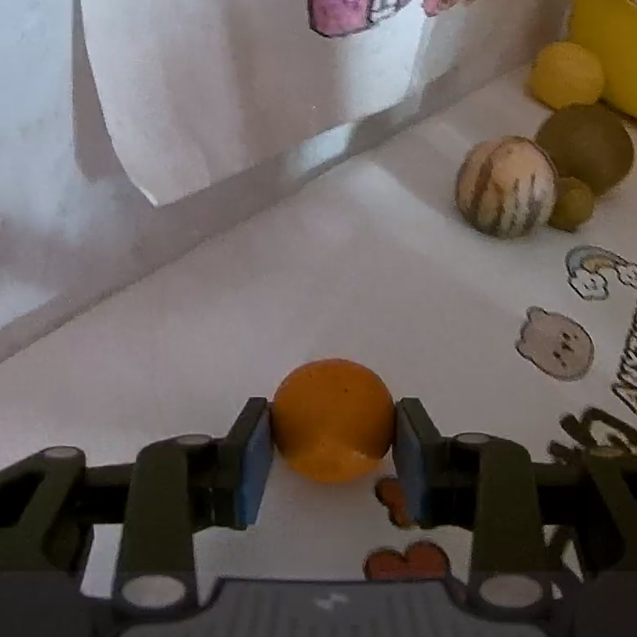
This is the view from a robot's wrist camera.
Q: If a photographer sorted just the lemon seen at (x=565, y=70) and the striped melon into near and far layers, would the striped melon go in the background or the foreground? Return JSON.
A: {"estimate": "the foreground"}
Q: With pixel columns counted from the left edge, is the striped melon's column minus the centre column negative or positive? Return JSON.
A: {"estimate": "positive"}
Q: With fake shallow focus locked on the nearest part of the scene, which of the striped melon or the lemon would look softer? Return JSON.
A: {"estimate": "the lemon"}
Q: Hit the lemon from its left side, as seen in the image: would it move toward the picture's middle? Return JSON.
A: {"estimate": "no"}
